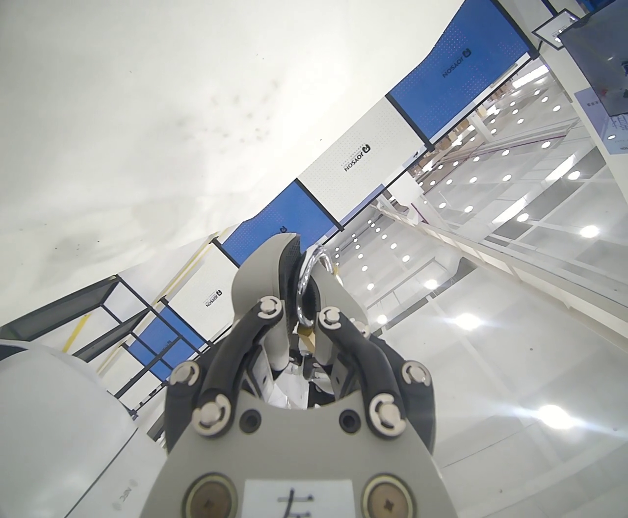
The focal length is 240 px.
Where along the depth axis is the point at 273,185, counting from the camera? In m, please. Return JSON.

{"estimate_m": 0.51}

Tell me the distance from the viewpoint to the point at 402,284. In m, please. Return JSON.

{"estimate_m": 10.13}

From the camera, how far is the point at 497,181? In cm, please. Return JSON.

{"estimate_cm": 887}

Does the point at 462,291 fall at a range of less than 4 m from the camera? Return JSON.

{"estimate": false}

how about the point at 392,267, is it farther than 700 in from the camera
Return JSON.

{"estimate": false}

